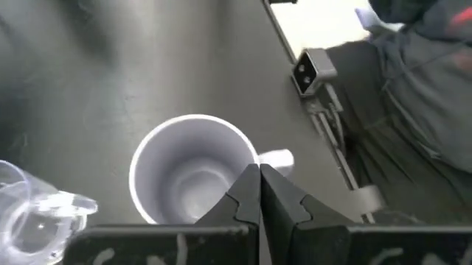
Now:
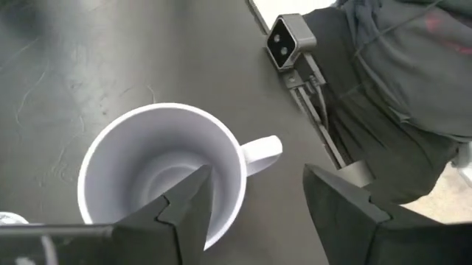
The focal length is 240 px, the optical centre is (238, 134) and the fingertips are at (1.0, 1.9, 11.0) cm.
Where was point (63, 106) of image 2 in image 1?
[116, 113]
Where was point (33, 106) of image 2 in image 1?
[93, 111]
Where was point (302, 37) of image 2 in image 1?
[323, 69]
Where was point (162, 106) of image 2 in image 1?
[198, 117]
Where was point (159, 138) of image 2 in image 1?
[191, 144]
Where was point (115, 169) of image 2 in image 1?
[155, 166]
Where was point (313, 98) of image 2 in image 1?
[332, 123]
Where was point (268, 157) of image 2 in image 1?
[281, 167]
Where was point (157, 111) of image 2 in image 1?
[194, 121]
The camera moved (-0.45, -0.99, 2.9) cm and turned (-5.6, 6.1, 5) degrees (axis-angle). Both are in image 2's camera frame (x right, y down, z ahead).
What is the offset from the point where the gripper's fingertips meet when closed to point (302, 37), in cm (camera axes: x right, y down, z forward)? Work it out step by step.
In image 1: (323, 69)
Lens distortion: small
Corrected for the turn = (323, 69) rotated by (5.6, -6.1, -5) degrees = (291, 39)
Shift in x = 291 - 302 = -11 px
Pixels from centre = 291 - 238 = 53 px
Depth = (focal length · move right - pixels from centre · move ahead) / shift = (240 · (-0.45) - 53 · 2.9) / (-11) = (-108 - 153.7) / (-11) = -261.7 / (-11) = 23.8 cm
Right of the camera = (x - centre x) · depth / focal length = (302 - 238) · 23.8 / 240 = 6.3 cm
Down from the camera = (y - centre y) · depth / focal length = (37 - 134) · 23.8 / 240 = -9.6 cm
Offset = (right, down, depth) - fingertips = (6.3, -9.6, 23.8) - (1.0, 1.9, 11.0) = (5.3, -11.5, 12.8) cm
Is that point where the fingertips would close? no
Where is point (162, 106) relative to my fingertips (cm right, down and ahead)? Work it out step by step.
In image 1: (198, 117)
Lens distortion: small, but the point shifts too little to triangulate reliably
Estimated depth ≈ 14.1 cm
Right of the camera = (x - centre x) · depth / focal length = (162 - 238) · 14.1 / 240 = -4.5 cm
Down from the camera = (y - centre y) · depth / focal length = (106 - 134) · 14.1 / 240 = -1.6 cm
Offset = (right, down, depth) - fingertips = (-4.5, -1.6, 14.1) - (1.0, 1.9, 11.0) = (-5.5, -3.5, 3.1) cm
Is that point where the fingertips would close? no
